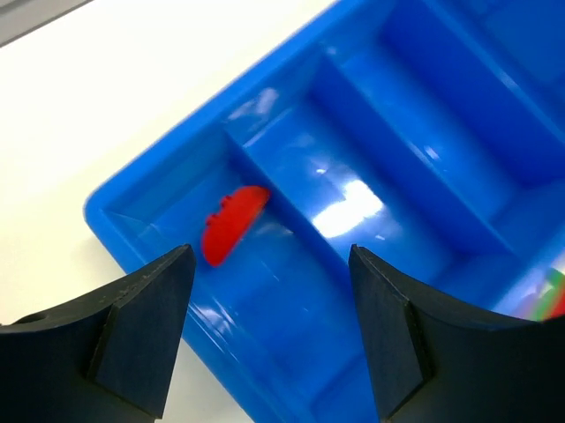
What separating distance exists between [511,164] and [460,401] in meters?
0.265

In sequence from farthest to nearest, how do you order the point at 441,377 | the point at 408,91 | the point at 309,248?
1. the point at 408,91
2. the point at 309,248
3. the point at 441,377

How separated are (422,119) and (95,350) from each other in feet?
0.920

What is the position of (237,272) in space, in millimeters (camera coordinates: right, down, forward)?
(-36, 45, 254)

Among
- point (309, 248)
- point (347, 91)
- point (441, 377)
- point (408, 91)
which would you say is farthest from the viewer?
point (408, 91)

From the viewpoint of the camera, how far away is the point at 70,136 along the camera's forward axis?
26.3cm

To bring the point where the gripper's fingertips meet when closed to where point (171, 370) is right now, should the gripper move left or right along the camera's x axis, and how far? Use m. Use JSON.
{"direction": "left", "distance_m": 0.034}

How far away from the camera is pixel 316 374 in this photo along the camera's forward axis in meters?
0.249

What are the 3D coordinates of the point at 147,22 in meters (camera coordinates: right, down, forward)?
(-0.113, -0.155, 0.280)

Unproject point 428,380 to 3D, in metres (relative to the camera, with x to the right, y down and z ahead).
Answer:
(0.030, 0.035, 0.071)

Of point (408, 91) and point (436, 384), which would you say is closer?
point (436, 384)

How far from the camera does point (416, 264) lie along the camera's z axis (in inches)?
10.42

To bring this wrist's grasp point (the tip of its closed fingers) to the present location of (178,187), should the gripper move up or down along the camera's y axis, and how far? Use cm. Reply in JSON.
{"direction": "up", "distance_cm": 3.5}

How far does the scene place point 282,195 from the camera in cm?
21.0

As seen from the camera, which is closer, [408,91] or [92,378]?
[92,378]

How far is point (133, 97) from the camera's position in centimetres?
27.0

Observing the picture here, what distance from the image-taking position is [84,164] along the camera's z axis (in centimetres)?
26.0

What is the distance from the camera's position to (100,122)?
266mm

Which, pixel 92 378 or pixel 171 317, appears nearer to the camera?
pixel 92 378

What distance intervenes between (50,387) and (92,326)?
0.014 meters

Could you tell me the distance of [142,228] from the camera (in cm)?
23.0

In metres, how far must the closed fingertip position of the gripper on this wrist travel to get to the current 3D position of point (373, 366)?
0.060

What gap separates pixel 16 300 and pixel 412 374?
0.277 m

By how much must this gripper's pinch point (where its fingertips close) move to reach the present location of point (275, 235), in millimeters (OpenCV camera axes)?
(-1, -1, 110)

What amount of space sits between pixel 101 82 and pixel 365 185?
22.3 cm

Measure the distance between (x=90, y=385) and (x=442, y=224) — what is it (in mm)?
239

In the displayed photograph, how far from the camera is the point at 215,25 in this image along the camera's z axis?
0.284 m
